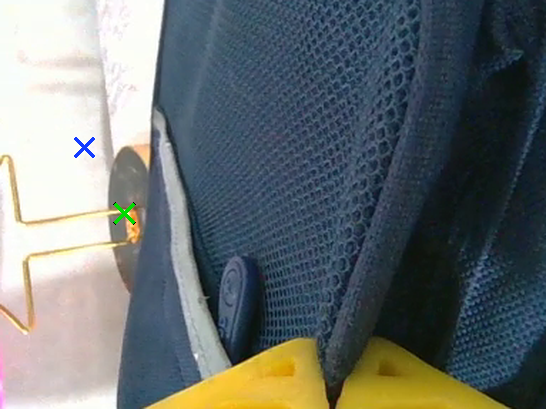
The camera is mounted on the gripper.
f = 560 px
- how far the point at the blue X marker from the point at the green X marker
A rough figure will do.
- 203 millimetres
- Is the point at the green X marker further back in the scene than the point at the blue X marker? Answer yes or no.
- No
